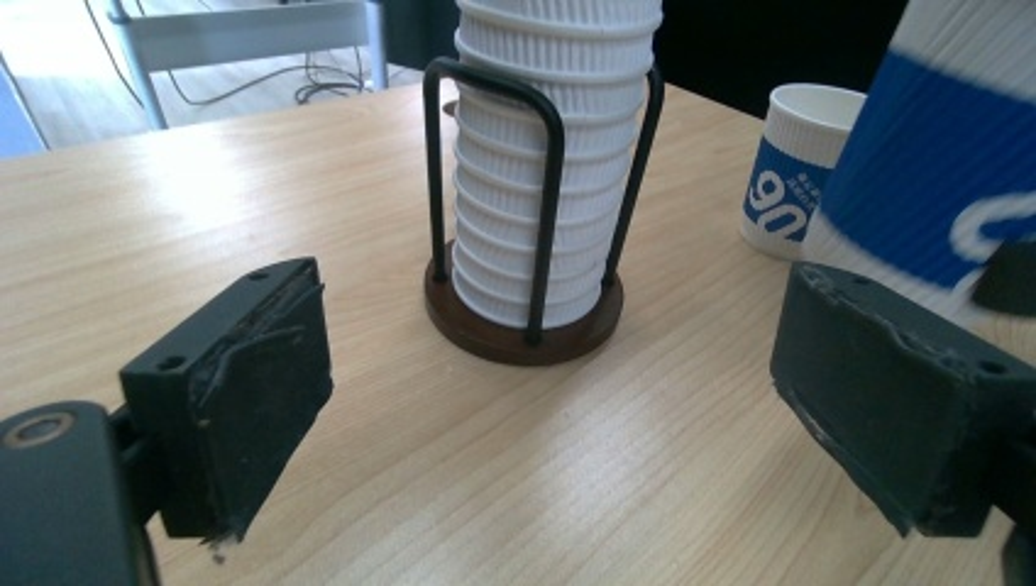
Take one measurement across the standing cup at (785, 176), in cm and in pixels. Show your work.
True span ≈ 10.8 cm
Edges: (756, 247), (822, 87)
Apparent span = sqrt((822 - 756)^2 + (247 - 87)^2) = 173 px
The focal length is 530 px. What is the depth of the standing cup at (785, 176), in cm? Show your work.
Distance from the camera = focal length * true span / apparent span = 530 * 10.8 / 173 = 33.1 cm
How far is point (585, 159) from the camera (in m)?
0.203
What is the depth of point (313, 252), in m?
0.311
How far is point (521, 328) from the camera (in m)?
0.255
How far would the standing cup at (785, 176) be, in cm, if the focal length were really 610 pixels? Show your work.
Distance from the camera = focal length * true span / apparent span = 610 * 10.8 / 173 = 38.1 cm
